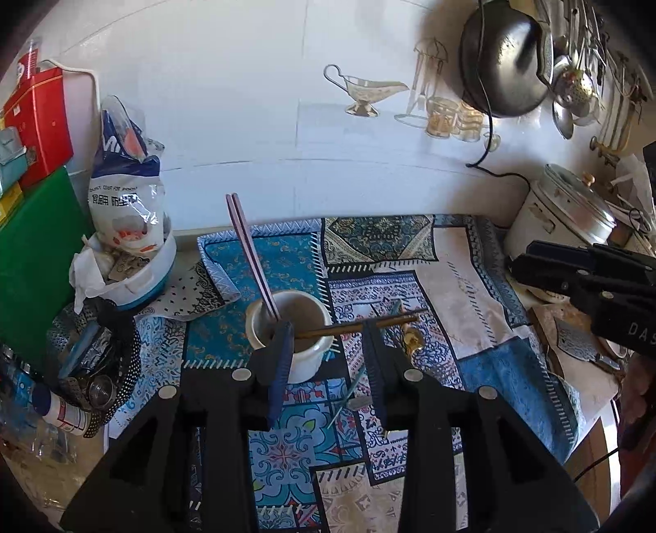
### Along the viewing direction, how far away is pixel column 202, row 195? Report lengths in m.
About 0.390 m.

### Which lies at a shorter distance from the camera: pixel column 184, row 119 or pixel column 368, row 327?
Pixel column 368, row 327.

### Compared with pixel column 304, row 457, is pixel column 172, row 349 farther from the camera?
Yep.

